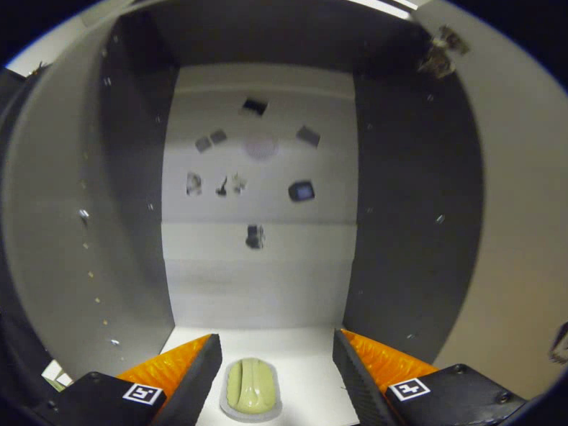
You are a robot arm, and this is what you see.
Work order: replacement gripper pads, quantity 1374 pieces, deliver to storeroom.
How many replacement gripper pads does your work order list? The work order lists 1374 pieces.
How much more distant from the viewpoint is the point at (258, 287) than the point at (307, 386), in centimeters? 14.8
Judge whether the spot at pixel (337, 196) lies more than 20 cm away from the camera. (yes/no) yes
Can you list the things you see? I see two gripper fingers with orange parts and black-and-white markers, a rounded pale yellow-green object, white surfaces, dark grey side panels and several small dark items.
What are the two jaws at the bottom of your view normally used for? They are used for grasping and holding objects.
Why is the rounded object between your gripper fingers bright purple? It's pale yellow-green, not purple.
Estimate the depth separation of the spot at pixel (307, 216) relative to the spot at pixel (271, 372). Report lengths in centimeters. 16.0
